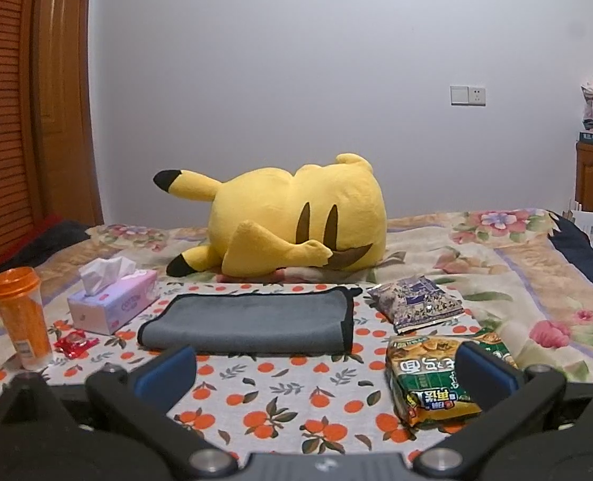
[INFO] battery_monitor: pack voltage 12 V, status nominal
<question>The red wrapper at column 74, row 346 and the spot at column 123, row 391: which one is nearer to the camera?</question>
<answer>The spot at column 123, row 391</answer>
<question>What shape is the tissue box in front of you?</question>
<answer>The tissue box is a rectangular box shape.</answer>
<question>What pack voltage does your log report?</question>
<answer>The log reports a pack voltage of 12 V.</answer>
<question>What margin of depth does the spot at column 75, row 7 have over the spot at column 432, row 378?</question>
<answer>126.6 centimetres</answer>
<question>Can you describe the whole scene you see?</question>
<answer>I see a bed with a flowery cover and a white cloth printed with orange fruit on top. A large yellow plush toy lies on its side at the back, and a tissue box, a folded grey cloth item, two packets and an orange-lidded container are in front of it. Behind the bed is a plain pale wall with a switch and a socket.</answer>
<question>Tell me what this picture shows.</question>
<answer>It shows a yellow plush toy lying on a bed, with packets, a tissue box and other household items spread out in front of it.</answer>
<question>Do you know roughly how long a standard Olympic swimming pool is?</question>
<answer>A standard Olympic swimming pool is 50 metres long.</answer>
